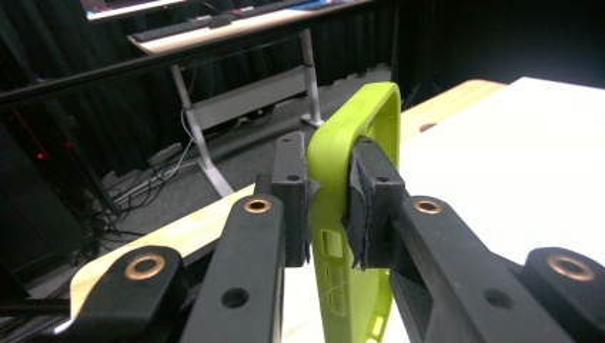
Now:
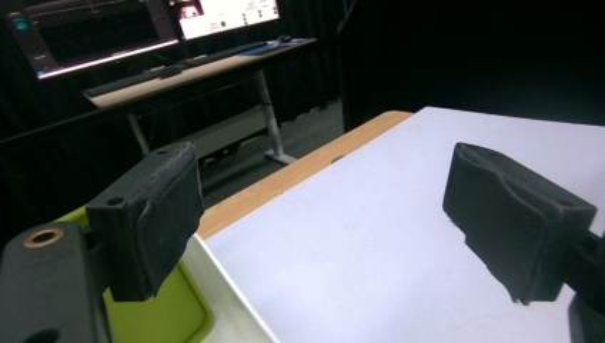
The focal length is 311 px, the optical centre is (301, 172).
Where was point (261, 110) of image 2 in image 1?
[303, 72]
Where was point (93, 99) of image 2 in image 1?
[142, 44]
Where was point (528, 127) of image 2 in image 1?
out of view
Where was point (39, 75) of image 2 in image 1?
[88, 15]
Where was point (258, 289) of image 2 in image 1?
hidden
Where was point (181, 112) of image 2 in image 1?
[221, 67]
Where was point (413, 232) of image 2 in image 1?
[548, 212]
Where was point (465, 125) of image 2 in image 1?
[579, 100]
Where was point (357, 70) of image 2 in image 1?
[414, 36]
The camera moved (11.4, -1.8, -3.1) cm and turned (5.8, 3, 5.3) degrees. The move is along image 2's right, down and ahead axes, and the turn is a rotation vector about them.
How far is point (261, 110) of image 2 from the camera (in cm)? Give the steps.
In image 1: (303, 72)
Lens distortion: small
With the camera's turn undone = (303, 72) rotated by (-5.8, -3, -5.3) degrees = (279, 107)
Disparity in x = 279 - 261 = 18 px
Pixels from centre = 279 - 301 = -22 px
Depth = (focal length × move right - pixels from centre × move ahead) / disparity = (311 × 11.4 - (-22) × (-3.1)) / 18 = (3545.4 - 68.2) / 18 = 3477.2 / 18 = 193.2 cm
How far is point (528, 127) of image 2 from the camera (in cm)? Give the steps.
In image 1: out of view, so can't triangulate
Estimated depth ≈ 50.7 cm
